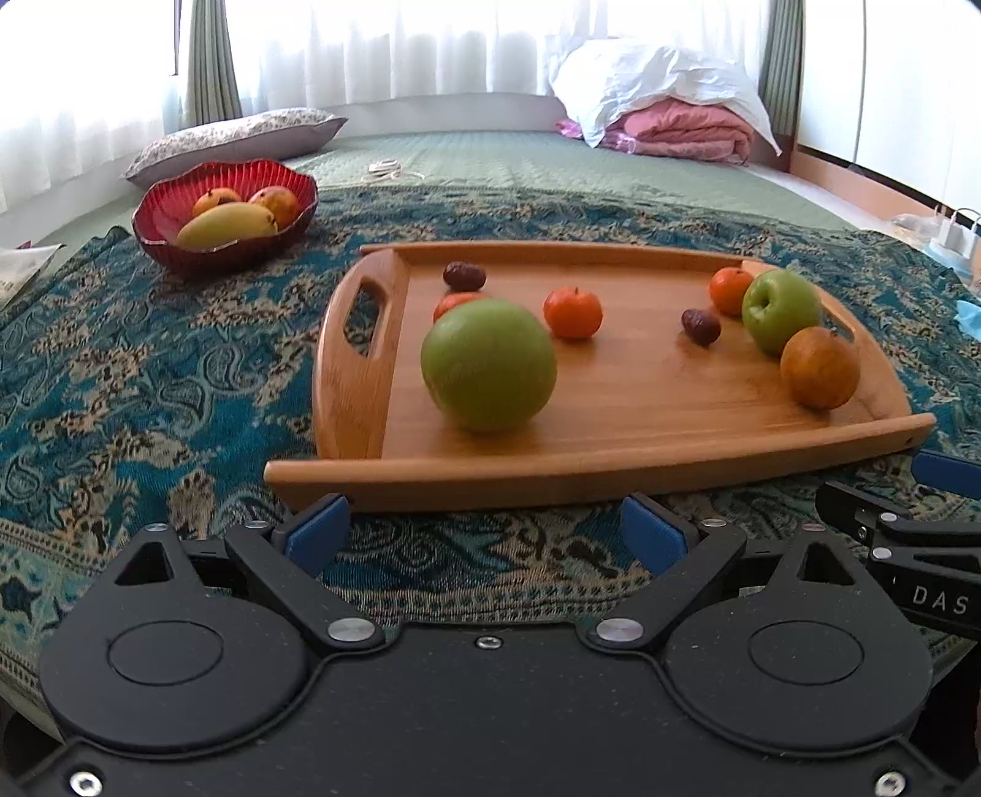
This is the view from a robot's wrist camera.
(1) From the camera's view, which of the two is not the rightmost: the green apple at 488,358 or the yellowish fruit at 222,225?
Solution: The yellowish fruit
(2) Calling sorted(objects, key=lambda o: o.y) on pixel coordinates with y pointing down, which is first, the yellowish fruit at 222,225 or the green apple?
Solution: The yellowish fruit
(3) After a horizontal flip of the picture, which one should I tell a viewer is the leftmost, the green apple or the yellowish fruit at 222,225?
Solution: The green apple
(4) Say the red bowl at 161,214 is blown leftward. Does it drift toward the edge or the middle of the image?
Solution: The edge
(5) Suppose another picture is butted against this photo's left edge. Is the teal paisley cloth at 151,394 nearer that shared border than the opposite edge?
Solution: Yes
